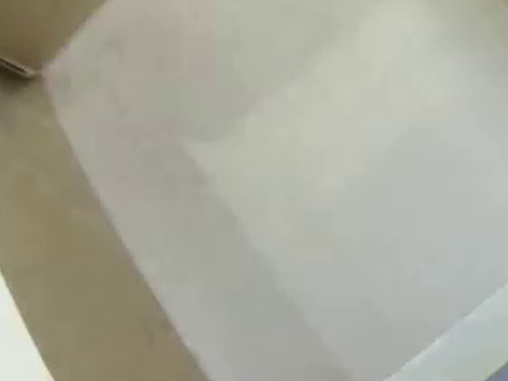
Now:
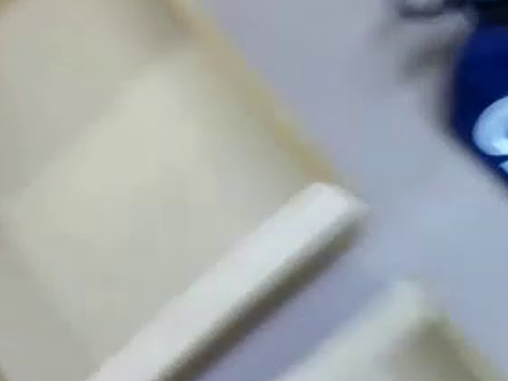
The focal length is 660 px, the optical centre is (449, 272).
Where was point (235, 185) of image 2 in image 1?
out of view
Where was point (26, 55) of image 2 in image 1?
out of view
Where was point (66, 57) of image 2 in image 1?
out of view
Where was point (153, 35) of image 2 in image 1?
out of view
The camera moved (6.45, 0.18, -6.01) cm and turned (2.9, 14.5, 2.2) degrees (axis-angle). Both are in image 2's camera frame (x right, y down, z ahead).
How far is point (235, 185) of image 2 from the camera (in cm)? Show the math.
Same point in image 1: out of view, so can't triangulate
Depth ≈ 30.0 cm
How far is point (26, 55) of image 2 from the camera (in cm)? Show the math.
Same point in image 1: out of view, so can't triangulate
Depth ≈ 29.3 cm
